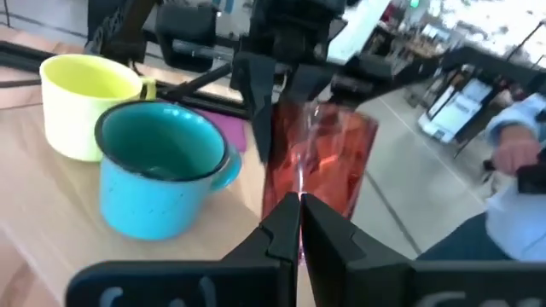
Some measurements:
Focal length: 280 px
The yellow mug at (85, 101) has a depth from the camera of 29 centimetres.
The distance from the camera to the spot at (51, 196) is 30 centimetres.
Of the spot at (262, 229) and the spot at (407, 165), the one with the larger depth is the spot at (407, 165).
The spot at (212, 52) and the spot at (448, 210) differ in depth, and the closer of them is the spot at (212, 52).
